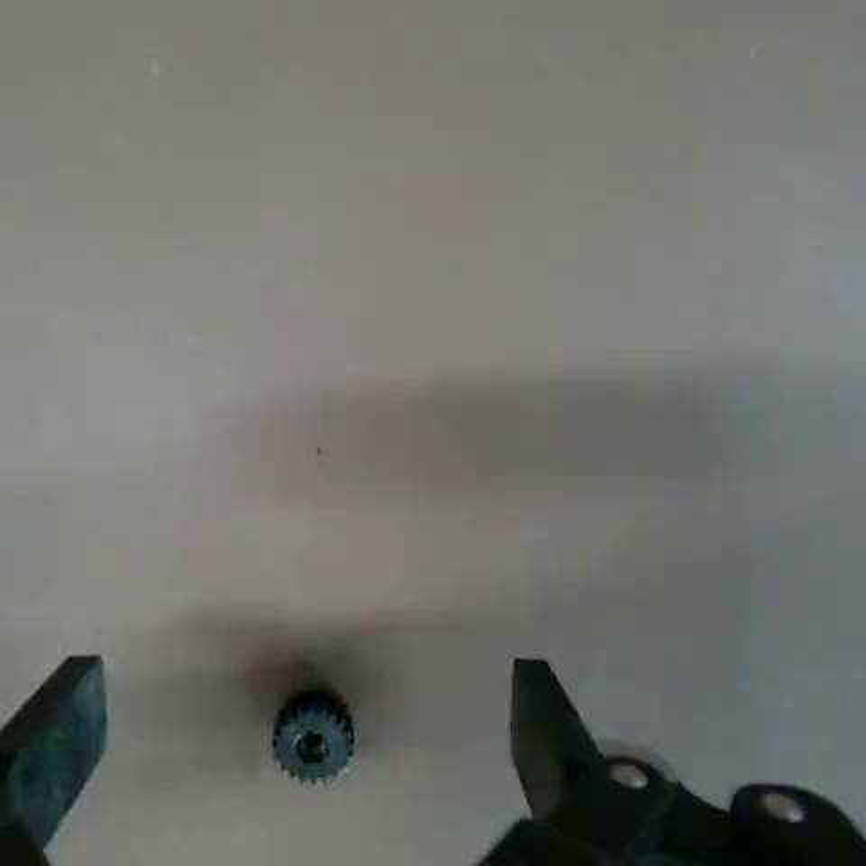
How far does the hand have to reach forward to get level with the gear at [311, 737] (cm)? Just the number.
2.7
